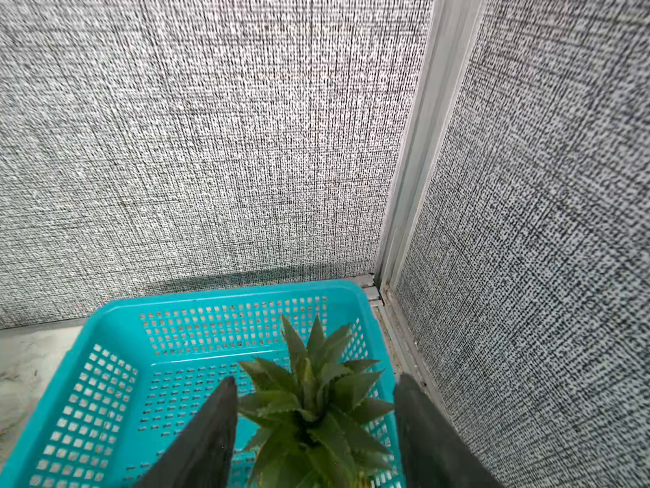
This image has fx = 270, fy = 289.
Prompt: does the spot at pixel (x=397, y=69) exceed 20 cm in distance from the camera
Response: yep

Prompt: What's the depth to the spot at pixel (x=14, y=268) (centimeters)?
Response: The depth is 39.6 cm.

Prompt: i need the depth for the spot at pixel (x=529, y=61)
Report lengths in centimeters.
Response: 23.7 cm, roughly.

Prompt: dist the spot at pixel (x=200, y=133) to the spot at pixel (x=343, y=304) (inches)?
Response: 11.0 in

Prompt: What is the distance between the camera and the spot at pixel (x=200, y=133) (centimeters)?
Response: Looks like 33.0 cm.

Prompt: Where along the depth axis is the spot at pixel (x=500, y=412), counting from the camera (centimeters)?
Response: I'd say 32.2 cm.

